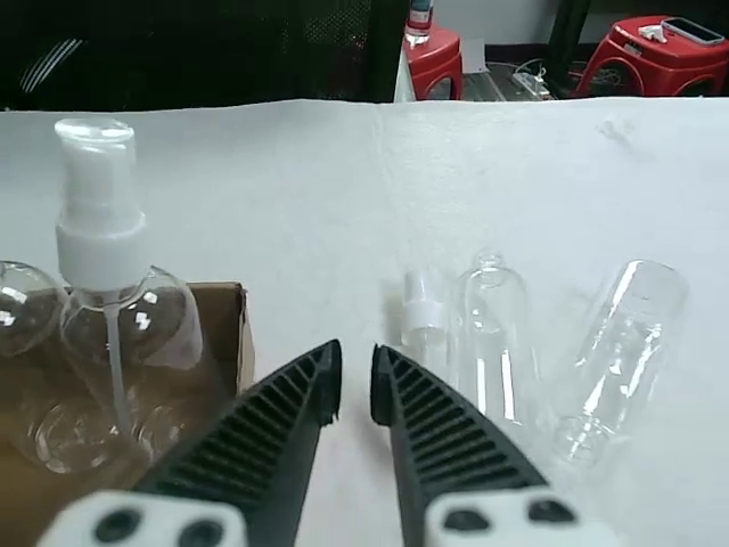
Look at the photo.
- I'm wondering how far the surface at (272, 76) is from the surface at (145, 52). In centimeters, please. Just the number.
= 13.1
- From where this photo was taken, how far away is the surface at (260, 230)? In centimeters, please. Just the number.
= 32.0
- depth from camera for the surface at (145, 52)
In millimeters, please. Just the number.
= 538
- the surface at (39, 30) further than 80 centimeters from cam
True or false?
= false
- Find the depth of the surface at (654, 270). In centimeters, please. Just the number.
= 31.3
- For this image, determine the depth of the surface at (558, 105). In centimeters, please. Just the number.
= 44.4
